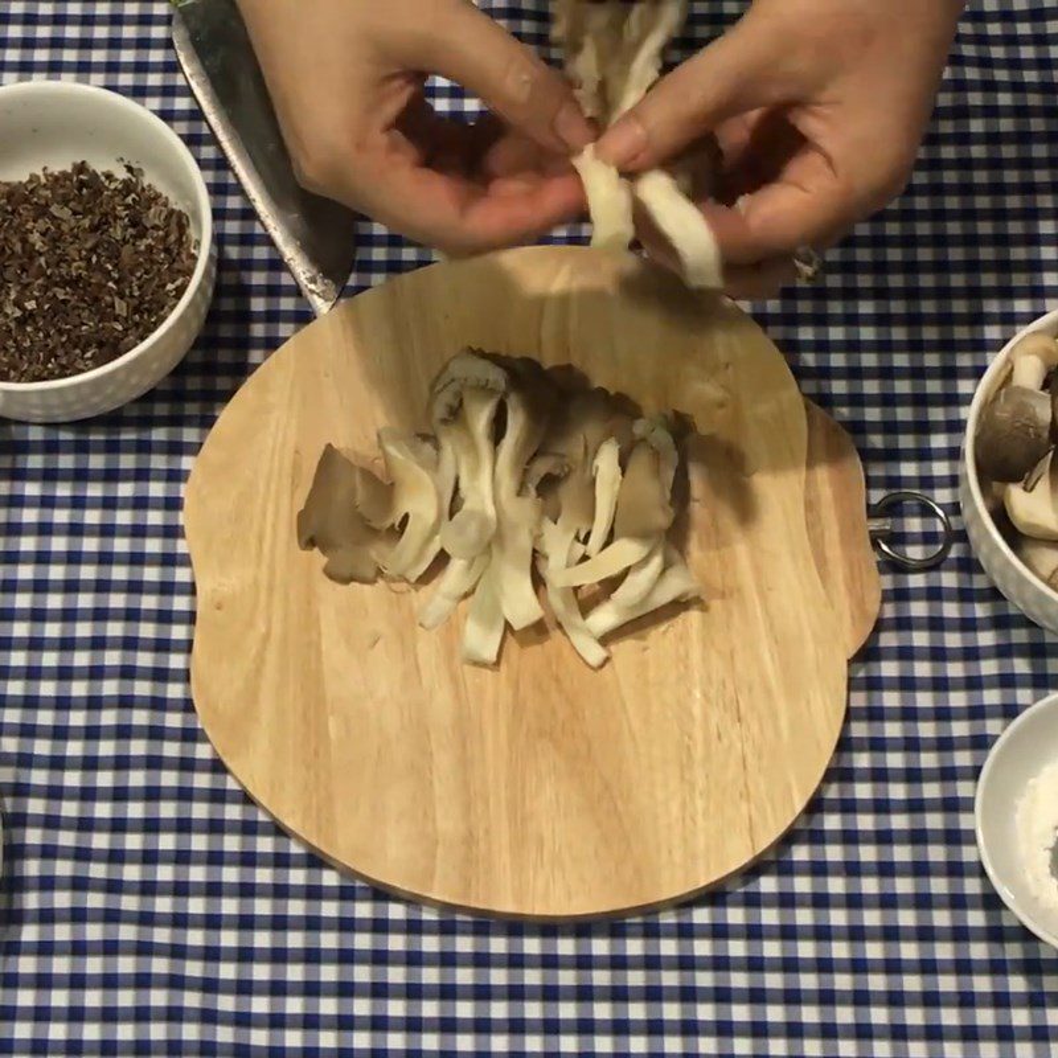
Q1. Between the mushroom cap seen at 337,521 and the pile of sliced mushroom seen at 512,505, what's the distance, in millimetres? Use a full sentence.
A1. A string stretched from the mushroom cap seen at 337,521 to the pile of sliced mushroom seen at 512,505 would measure 66 mm.

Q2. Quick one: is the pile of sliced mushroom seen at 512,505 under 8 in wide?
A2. Yes

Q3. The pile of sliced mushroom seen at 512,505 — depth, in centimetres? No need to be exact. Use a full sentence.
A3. The distance between the lens and the pile of sliced mushroom seen at 512,505 is 77 cm.

